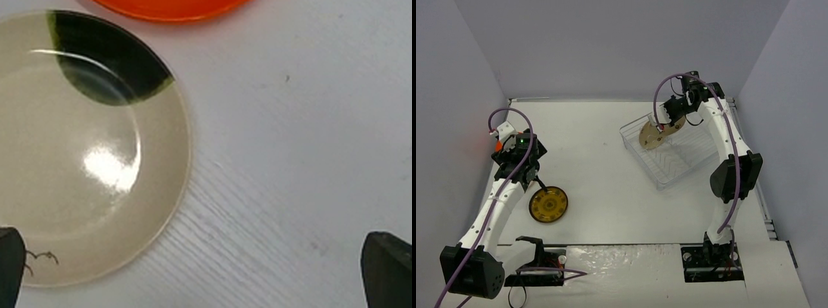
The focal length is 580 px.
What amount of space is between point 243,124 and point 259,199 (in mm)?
45

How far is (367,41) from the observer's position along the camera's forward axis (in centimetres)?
35.7

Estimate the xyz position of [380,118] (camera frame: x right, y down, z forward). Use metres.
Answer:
(0.105, -0.021, 0.347)

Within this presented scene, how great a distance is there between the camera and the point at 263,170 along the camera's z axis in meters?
0.333

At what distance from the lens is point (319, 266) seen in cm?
32.5

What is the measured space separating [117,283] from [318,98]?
0.159 m

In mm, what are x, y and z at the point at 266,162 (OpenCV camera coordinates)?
(35, 5, 334)

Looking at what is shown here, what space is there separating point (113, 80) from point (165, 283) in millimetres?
118

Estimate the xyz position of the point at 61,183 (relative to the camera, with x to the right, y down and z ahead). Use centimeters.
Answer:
(-7.9, 1.6, 31.7)

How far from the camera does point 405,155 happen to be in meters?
0.344

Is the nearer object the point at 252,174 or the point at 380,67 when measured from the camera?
the point at 252,174

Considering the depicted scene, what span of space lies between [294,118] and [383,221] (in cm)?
8.0

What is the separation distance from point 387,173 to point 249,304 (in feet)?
0.370

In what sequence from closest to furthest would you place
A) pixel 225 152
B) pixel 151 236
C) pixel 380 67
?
pixel 151 236, pixel 225 152, pixel 380 67

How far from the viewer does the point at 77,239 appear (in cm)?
31.1

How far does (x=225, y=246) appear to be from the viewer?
0.321 meters

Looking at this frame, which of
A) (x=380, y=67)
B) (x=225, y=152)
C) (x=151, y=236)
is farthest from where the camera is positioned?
(x=380, y=67)

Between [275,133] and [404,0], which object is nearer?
[275,133]

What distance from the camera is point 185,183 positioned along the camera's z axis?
0.317 meters

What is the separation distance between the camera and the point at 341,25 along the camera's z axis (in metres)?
0.357

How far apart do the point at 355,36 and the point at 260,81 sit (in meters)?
0.068

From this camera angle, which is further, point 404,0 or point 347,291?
point 404,0

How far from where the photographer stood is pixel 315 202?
1.090 feet
